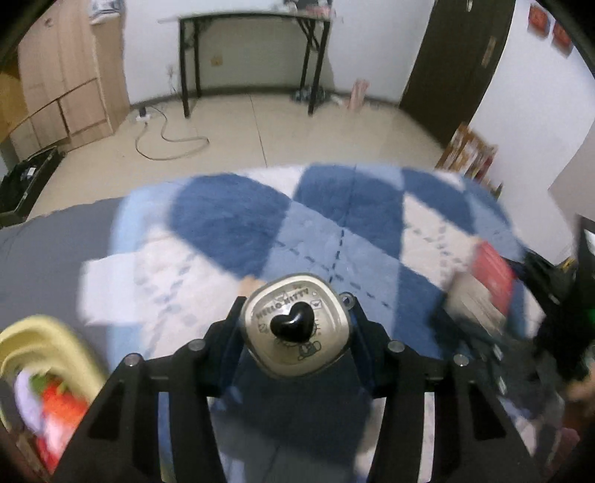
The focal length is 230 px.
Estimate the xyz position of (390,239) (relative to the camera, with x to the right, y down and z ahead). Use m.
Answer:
(0.100, -0.007, 0.229)

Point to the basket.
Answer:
(44, 345)

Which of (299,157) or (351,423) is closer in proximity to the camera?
(351,423)

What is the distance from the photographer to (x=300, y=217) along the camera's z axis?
0.744ft

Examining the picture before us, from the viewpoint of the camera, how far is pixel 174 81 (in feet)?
4.142

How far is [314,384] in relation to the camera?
15.5cm

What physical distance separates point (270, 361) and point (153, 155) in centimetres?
138.1

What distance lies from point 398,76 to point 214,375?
8.787 ft

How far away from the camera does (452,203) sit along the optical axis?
28.1cm

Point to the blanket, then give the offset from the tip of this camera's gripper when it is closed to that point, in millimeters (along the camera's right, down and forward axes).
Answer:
[334, 207], offset (42, -76, 108)

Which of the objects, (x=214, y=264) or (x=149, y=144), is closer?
(x=214, y=264)

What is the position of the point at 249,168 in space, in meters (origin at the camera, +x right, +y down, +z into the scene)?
(-0.232, -0.396, 1.088)

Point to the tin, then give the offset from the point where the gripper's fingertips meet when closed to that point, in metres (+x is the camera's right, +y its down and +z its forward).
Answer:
(296,327), offset (0.000, -0.003, -0.045)

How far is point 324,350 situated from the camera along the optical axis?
0.284 ft

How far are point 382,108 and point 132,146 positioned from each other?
88.13 inches

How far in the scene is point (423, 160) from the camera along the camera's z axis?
146.9cm

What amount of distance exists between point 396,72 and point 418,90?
30.9cm

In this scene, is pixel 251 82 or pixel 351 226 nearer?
pixel 351 226

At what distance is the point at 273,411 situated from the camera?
0.141m

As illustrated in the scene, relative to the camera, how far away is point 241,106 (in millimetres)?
1486
